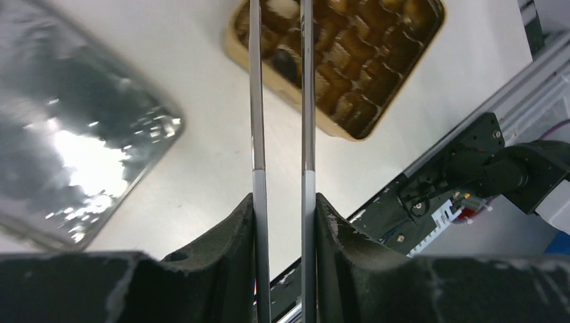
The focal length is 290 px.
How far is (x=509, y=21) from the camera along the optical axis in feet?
1.384

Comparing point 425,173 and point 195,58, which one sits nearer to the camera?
point 195,58

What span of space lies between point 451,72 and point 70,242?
0.504 metres

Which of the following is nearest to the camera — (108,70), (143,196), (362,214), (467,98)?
(108,70)

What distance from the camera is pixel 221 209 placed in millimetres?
332

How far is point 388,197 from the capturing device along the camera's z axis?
40.8cm

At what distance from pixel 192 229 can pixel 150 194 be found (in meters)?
0.059

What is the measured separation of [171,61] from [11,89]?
0.439ft

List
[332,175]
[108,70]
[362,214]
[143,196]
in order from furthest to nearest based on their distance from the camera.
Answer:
[362,214], [332,175], [143,196], [108,70]

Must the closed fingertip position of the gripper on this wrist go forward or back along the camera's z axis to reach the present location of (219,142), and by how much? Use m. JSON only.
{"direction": "forward", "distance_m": 0.168}

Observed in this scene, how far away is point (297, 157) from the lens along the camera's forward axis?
1.152ft

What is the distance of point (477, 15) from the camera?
40.1cm

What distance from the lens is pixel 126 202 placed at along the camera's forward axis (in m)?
0.296

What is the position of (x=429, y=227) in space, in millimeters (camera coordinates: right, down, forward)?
(215, 100, 444)

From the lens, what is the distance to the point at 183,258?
7.0 cm

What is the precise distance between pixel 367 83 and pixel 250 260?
10.56 inches

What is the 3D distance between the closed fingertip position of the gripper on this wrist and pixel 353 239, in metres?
0.065

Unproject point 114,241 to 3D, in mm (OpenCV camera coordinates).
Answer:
(-183, 82, 300)

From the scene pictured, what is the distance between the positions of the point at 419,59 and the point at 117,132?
1.056 feet

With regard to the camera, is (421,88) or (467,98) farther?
(467,98)

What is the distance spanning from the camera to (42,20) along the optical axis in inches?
9.62

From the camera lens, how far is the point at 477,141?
435 millimetres

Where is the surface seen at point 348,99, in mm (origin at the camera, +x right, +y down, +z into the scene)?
(65, -70, 321)

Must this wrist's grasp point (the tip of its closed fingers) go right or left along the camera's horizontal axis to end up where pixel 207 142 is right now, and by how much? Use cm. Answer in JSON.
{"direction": "left", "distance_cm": 8.7}

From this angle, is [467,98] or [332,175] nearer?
[332,175]

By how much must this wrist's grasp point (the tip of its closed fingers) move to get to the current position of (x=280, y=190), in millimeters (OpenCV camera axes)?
(-9, 16, 203)

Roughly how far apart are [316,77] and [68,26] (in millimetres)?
231
